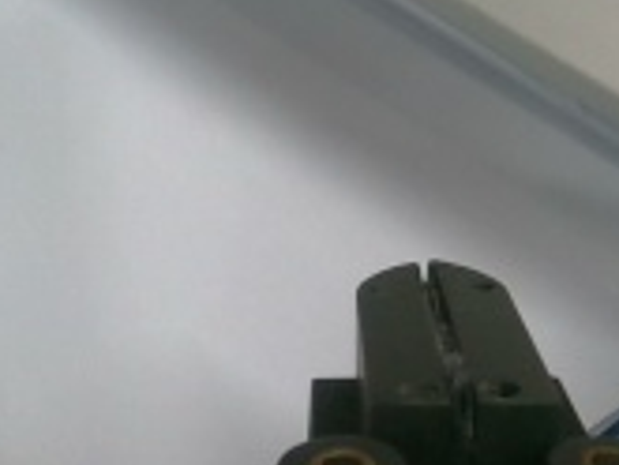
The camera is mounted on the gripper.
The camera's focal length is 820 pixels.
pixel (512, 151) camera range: 18.5 cm
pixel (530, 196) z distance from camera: 18.0 cm
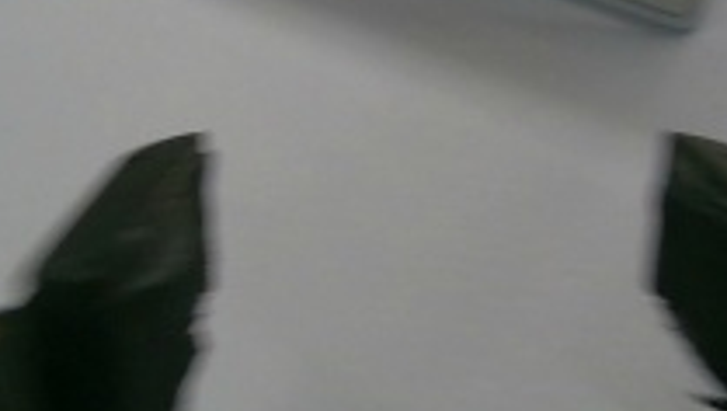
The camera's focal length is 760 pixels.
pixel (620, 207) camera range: 20.8 cm
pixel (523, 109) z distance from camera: 22.9 cm
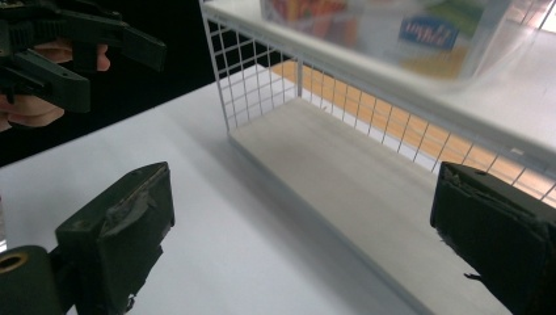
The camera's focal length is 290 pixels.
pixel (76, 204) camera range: 37.8 cm
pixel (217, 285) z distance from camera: 29.4 cm
